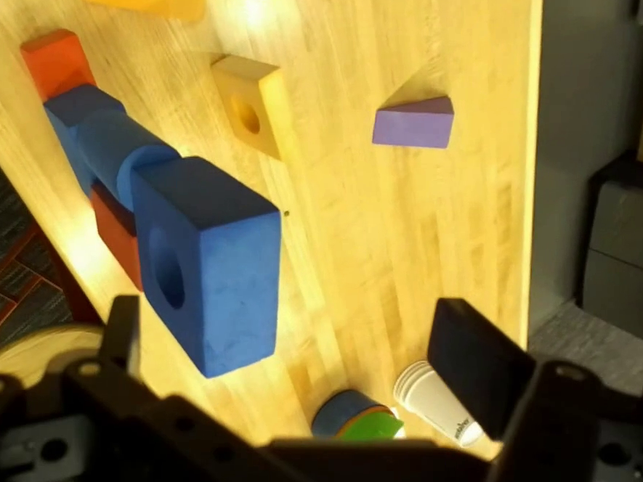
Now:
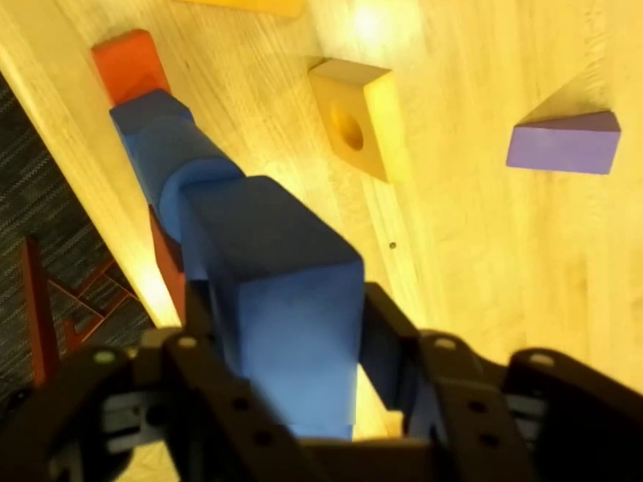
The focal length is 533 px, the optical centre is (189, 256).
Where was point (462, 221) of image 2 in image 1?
[341, 190]
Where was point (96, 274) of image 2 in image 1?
[7, 261]
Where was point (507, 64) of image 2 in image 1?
[369, 59]
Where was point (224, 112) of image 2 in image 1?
[140, 102]
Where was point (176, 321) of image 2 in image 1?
[105, 291]
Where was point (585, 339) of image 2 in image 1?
[440, 283]
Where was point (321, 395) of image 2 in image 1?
[245, 312]
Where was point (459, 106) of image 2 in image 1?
[333, 94]
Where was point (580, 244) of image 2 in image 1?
[431, 205]
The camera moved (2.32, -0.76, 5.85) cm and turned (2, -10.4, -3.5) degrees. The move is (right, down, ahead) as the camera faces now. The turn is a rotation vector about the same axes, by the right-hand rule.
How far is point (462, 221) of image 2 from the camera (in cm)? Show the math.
Match in image 1: (341, 190)
Lens distortion: small
Without the rotation = (341, 190) rotated by (-2, 10.4, 3.5) degrees = (455, 218)
Shift in x = 455 - 462 = -7 px, too small to triangulate
Depth by eye ≈ 50.0 cm
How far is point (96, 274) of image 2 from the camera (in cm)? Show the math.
Match in image 1: (7, 261)
Lens distortion: small
Without the rotation = (7, 261) rotated by (-2, 10.4, 3.5) degrees = (109, 271)
Shift in x = 109 - 96 = 13 px
Pixels from centre = 109 - 189 = -80 px
Depth = (focal length · move right - pixels from centre · move ahead) / shift = (533 · 2.32 - (-80) · 5.85) / 13 = (1236.56 - (-468)) / 13 = 1704.56 / 13 = 131.1 cm
